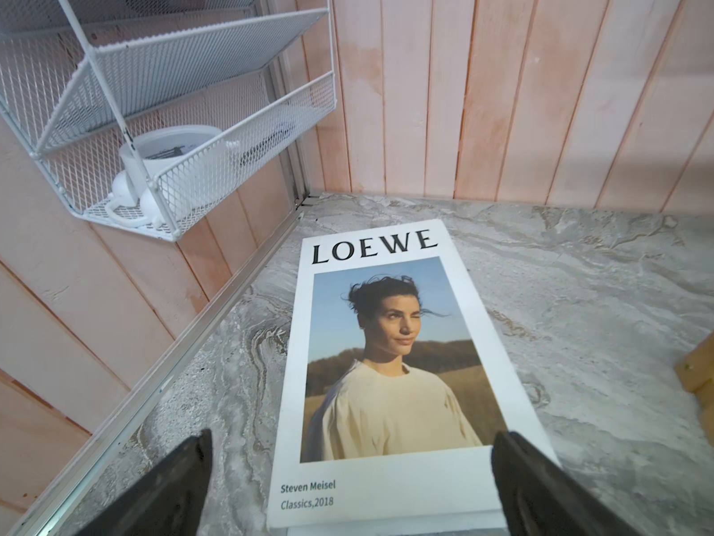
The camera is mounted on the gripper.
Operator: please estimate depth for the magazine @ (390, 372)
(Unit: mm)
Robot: Close to 224 mm.
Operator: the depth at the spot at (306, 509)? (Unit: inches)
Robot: 6.6 in or so.
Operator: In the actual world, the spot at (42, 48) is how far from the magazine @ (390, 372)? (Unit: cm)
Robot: The distance is about 34.0 cm.
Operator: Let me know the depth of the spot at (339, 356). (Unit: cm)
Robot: 24.0 cm from the camera.
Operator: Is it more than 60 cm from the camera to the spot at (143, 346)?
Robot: No
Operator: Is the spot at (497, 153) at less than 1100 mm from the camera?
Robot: Yes
